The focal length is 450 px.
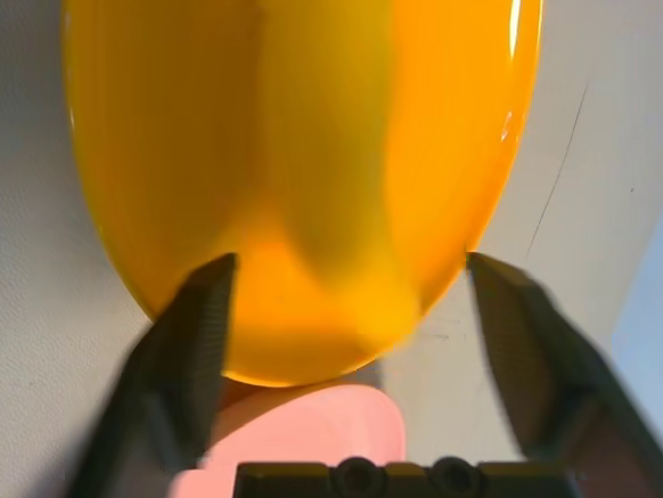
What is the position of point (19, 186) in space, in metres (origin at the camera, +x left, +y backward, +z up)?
(0.073, -0.100, 0.015)

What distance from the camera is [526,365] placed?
3.81 inches

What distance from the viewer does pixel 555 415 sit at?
0.282 ft

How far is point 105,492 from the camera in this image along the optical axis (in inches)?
2.50

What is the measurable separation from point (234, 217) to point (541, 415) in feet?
0.300

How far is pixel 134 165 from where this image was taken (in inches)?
4.31

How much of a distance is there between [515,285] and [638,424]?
0.130 ft

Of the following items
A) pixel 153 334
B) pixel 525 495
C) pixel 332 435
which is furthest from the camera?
pixel 332 435

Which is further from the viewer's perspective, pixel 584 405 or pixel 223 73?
pixel 223 73

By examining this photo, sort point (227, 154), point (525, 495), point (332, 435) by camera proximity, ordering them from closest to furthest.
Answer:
point (525, 495), point (227, 154), point (332, 435)

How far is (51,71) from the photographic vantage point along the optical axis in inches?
3.86

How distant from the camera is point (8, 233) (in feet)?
0.334

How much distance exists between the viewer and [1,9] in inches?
3.49

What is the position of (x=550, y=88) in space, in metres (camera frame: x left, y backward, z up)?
(-0.134, -0.275, 0.098)

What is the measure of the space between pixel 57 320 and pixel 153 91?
2.57 inches

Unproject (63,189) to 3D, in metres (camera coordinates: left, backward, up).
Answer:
(0.066, -0.107, 0.015)

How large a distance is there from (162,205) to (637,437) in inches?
4.37

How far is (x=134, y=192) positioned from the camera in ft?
0.365

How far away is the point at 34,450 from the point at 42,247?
0.060 m

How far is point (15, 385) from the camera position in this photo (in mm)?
113

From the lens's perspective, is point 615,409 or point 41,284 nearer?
point 615,409

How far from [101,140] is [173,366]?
0.188 ft

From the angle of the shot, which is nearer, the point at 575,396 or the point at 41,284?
the point at 575,396
